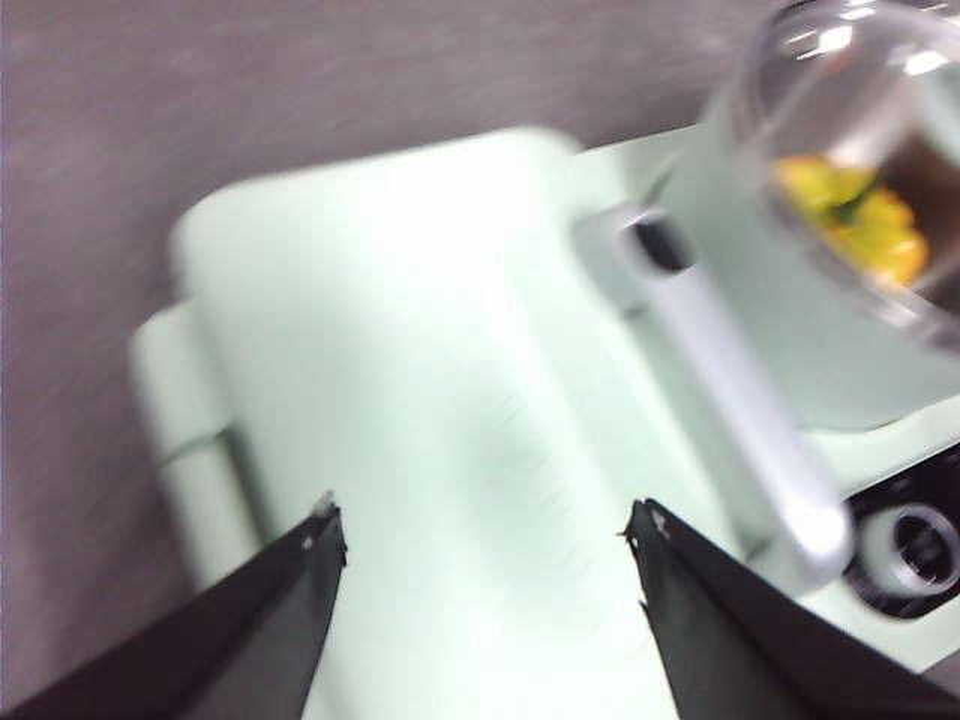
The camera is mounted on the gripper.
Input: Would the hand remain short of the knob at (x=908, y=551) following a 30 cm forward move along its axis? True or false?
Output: false
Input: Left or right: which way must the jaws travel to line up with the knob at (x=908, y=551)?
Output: right
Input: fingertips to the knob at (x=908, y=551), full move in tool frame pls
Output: 15.7 cm to the right, 8.7 cm down, 11.2 cm forward
